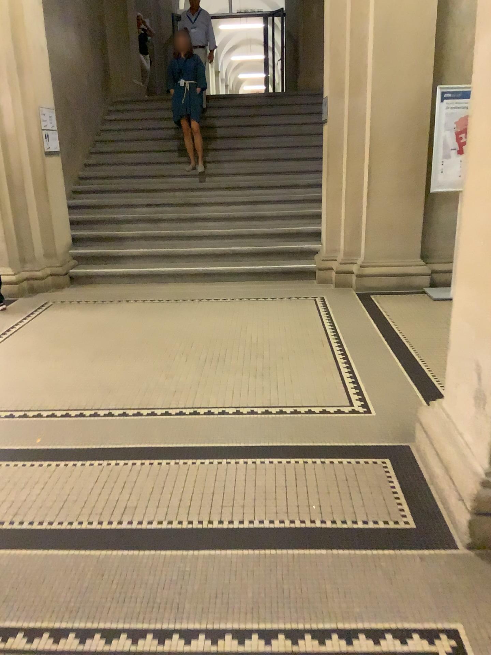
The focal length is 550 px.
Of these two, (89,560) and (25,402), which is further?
(25,402)

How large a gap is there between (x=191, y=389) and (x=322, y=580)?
1664 millimetres

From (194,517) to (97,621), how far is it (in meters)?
0.55

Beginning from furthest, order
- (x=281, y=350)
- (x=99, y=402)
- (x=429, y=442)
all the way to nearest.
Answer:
(x=281, y=350), (x=99, y=402), (x=429, y=442)

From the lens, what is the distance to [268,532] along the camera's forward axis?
2.05 metres

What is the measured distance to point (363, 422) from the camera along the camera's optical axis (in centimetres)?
283

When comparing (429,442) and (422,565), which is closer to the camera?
(422,565)

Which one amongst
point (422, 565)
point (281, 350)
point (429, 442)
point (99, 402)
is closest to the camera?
point (422, 565)

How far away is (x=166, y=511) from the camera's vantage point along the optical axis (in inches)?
86.1

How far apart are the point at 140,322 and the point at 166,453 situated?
214 centimetres

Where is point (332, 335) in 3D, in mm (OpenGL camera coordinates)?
(666, -113, -4137)

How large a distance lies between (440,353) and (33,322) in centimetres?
330

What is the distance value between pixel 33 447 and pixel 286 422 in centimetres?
127

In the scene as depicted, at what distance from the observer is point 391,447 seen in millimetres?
2574

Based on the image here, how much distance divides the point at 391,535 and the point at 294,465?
0.57m

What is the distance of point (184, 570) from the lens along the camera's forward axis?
1.89m

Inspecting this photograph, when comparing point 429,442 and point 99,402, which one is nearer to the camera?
point 429,442

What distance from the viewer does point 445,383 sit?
7.84 ft

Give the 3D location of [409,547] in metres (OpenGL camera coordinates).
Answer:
(0.59, -0.81, -1.94)

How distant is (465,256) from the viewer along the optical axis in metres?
2.10

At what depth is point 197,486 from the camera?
234 centimetres

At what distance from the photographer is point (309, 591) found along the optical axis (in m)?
1.78

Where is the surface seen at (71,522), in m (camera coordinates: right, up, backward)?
(-0.68, -0.79, -2.14)
